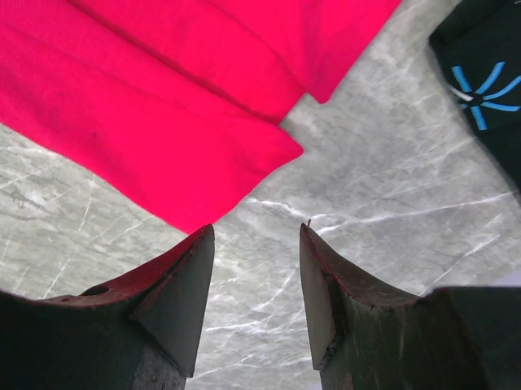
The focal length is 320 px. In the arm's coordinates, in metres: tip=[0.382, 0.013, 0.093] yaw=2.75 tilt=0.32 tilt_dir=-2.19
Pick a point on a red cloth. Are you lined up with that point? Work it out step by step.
Red cloth: pixel (164, 101)
Where the gripper would land: (251, 159)
Gap right in the picture ≈ -0.051 m
Gap up in the picture ≈ 0.040 m
Picture right, in the arm's axes = (cos(yaw), sin(yaw)) = (cos(2.75), sin(2.75)) = (-0.924, 0.382)
Picture up, in the arm's axes = (-sin(yaw), cos(yaw)) = (-0.382, -0.924)
Move = gap right × picture right + gap up × picture up = -0.051 × (-0.924, 0.382) + 0.040 × (-0.382, -0.924) = (0.032, -0.056) m
New position = tip + move = (0.382, 0.013) + (0.032, -0.056) = (0.414, -0.043) m
Distance to move = √(0.032² + (-0.056)²) = 0.064 m
Lined up (within 0.02 m)? 0.064 ≥ 0.02, so no
